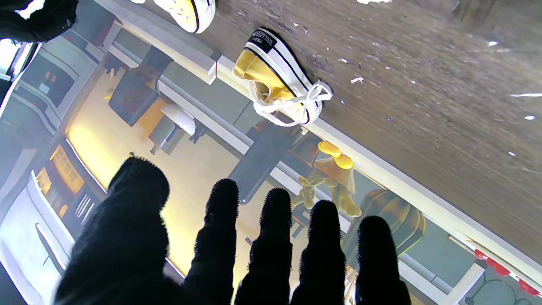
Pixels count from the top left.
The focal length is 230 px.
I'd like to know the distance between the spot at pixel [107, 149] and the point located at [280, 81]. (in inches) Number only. 27.2
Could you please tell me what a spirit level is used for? A spirit level is used to check whether a surface is perfectly horizontal or vertical.
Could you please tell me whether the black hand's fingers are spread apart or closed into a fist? Spread apart
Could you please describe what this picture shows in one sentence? A black, five-fingered hand is in front of a glossy, see-through or reflective surface showing a room, with yellow and white sneakers on a worn brown surface beside it.
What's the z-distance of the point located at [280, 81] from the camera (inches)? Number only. 13.2
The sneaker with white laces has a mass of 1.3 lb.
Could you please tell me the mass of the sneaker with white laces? The sneaker with white laces has a mass of 1.3 lb.
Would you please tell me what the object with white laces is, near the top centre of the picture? It is a yellow and white sneaker.
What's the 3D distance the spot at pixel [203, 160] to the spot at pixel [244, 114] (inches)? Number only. 6.9
